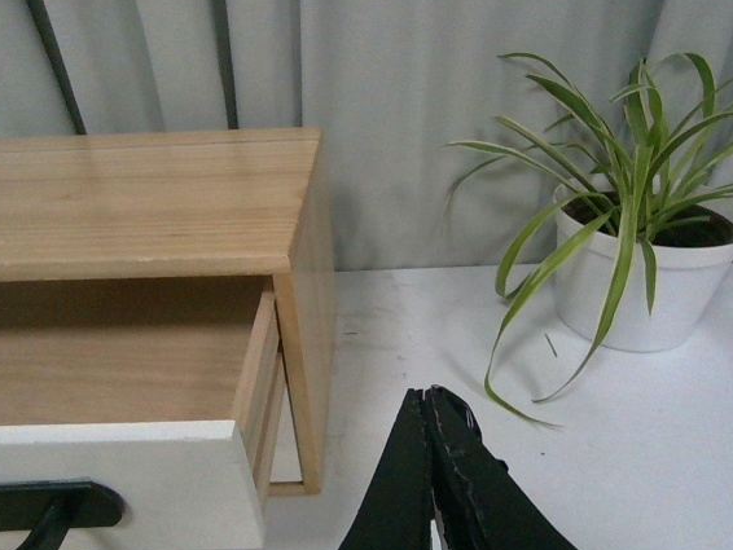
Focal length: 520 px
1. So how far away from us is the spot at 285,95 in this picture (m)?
0.524 meters
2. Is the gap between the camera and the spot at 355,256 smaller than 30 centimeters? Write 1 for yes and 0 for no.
0
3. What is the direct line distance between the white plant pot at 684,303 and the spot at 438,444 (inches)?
19.5 inches
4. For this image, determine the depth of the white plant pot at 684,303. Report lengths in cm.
48.3 centimeters
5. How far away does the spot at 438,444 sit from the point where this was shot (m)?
0.080 meters
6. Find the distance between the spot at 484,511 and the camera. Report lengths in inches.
2.6 inches
